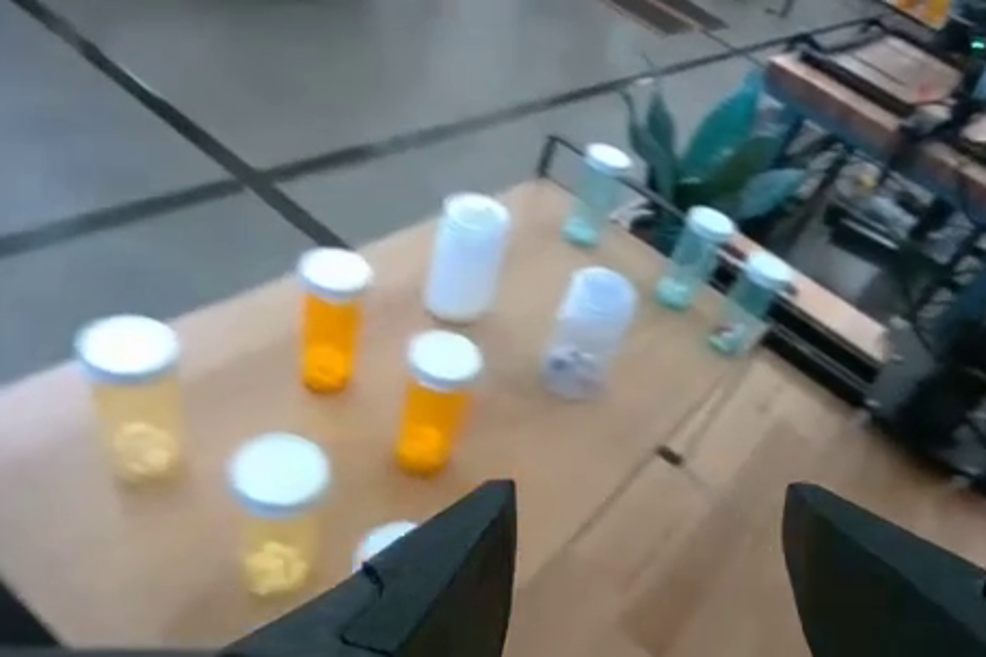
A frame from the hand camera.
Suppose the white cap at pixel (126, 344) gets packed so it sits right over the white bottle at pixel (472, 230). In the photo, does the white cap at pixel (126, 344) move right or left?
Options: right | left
right
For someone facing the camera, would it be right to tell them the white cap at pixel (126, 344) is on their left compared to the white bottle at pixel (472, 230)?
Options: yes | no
no
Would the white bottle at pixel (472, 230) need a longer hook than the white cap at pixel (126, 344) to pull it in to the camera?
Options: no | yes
yes
